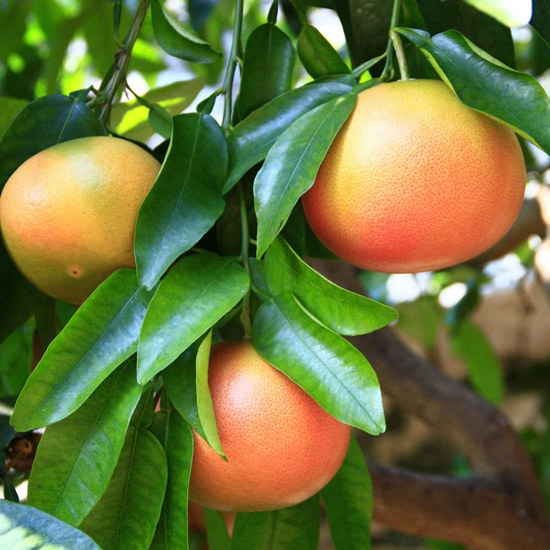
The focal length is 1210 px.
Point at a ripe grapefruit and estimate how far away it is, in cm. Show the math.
Location: (415, 180)
Edges: (306, 212), (520, 150)
Span in the image = √((520 − 306)² + (212 − 150)²) = 223 px
Real span ≈ 12.1 cm
Distance = focal length × real span / span in the image = 1210 × 12.1 / 223 = 65.7 cm
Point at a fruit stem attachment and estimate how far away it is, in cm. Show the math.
Location: (245, 259)
Edges: (241, 182), (247, 337)
Span in the image = √((247 − 241)² + (337 − 182)²) = 155 px
Real span ≈ 9.0 cm
Distance = focal length × real span / span in the image = 1210 × 9.0 / 155 = 70.3 cm
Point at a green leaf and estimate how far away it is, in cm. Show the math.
Location: (182, 196)
Edges: (147, 286), (211, 117)
Span in the image = √((211 − 147)² + (286 − 117)²) = 181 px
Real span ≈ 10.1 cm
Distance = focal length × real span / span in the image = 1210 × 10.1 / 181 = 67.5 cm
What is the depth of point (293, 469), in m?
0.67
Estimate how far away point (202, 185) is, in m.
0.69
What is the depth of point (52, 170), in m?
0.68
